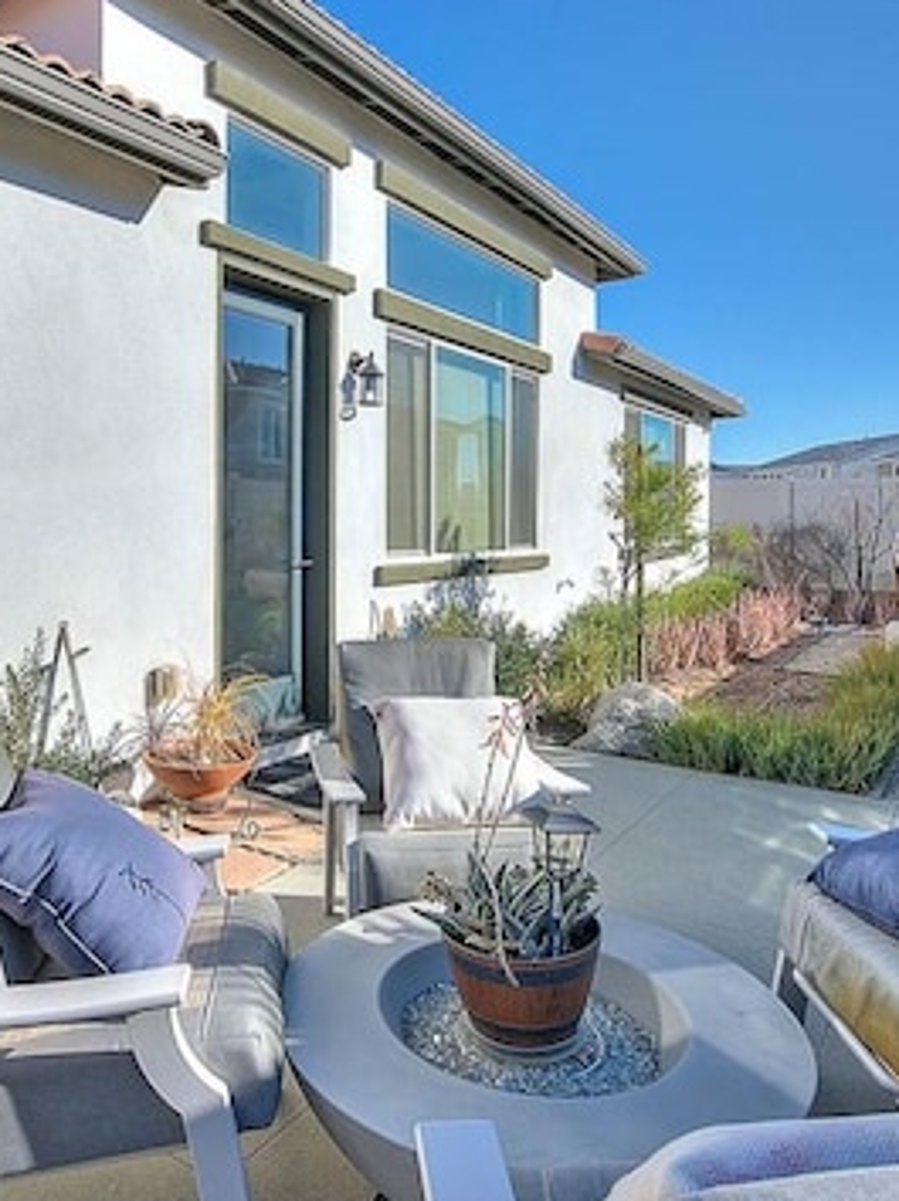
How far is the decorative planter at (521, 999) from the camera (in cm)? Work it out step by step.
Opposite edges: (445, 953), (599, 953)
Physical size ≈ 33.7 cm
Size in pixels = 599 − 445 = 154 px
Focal length ≈ 890 px
Depth = focal length × physical size / size in pixels = 890 × 33.7 / 154 = 194.8 cm
